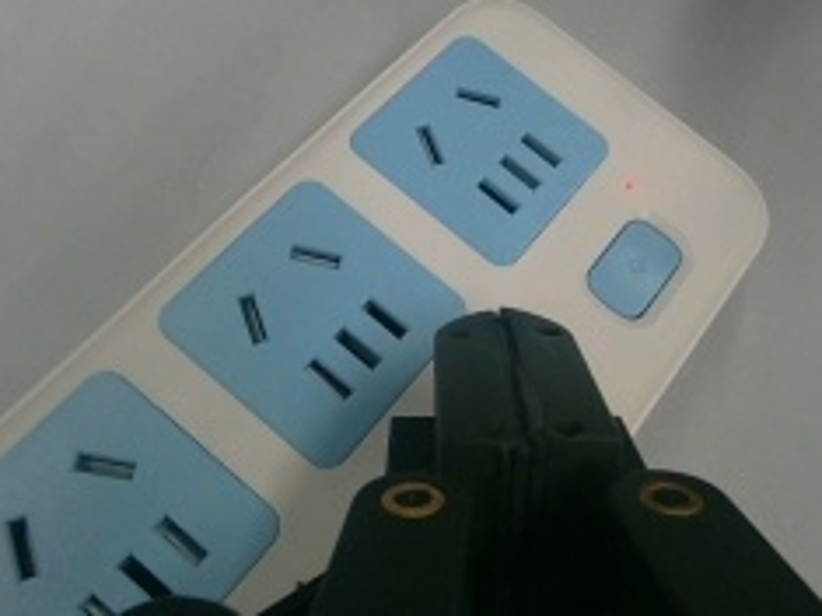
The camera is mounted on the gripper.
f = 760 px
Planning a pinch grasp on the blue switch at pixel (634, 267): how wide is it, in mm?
Roughly 11 mm.
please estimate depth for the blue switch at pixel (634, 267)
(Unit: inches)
4.9 in from the camera.
